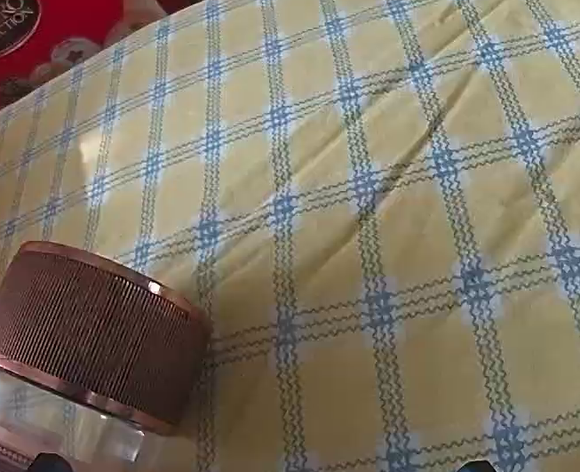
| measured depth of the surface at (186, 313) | 14.0 centimetres. |
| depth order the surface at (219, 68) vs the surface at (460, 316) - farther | The surface at (219, 68). |
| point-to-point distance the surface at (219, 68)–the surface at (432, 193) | 12.2 centimetres. |
